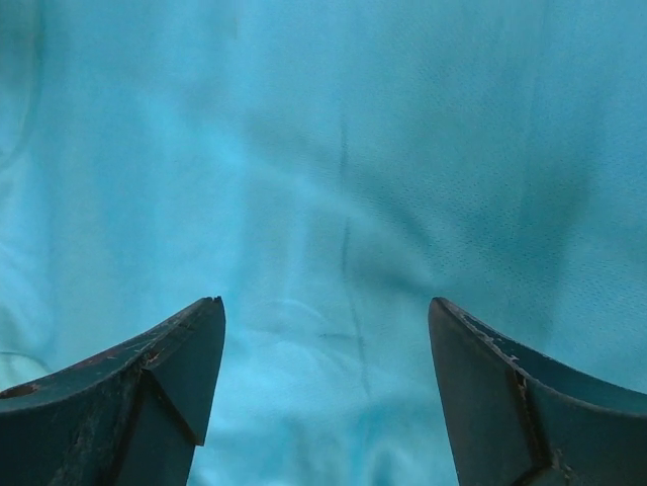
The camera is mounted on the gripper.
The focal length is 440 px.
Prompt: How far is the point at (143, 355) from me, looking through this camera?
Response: 3.6in.

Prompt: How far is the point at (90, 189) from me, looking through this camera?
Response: 9.7in.

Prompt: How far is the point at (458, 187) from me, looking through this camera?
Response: 6.3in.

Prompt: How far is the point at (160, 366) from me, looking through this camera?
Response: 3.7in.

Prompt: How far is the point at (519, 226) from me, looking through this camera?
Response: 6.0in.

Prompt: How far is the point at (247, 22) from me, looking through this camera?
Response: 7.4in.

